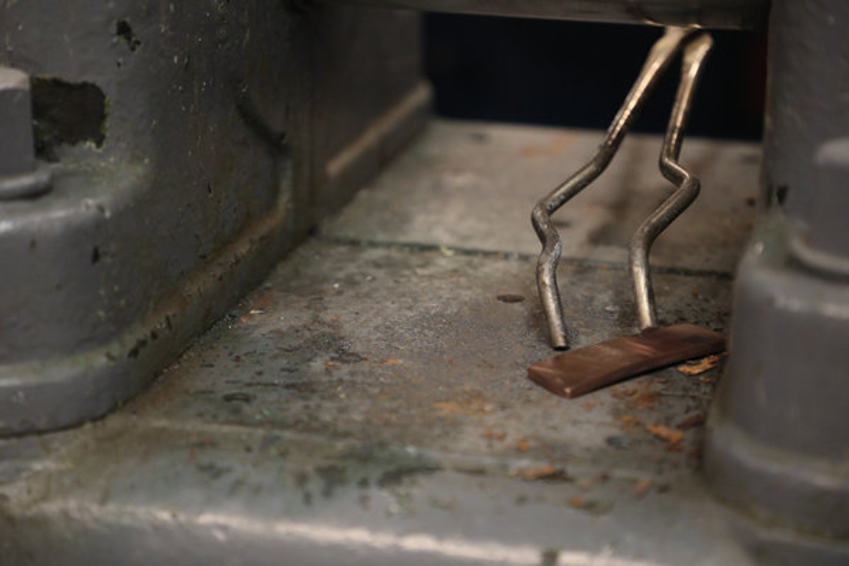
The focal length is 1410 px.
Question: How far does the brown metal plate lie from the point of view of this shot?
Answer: 0.349 meters

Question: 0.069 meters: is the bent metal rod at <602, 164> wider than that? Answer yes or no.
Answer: No

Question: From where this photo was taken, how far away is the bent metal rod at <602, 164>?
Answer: 0.409 meters

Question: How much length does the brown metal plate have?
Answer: 0.049 meters

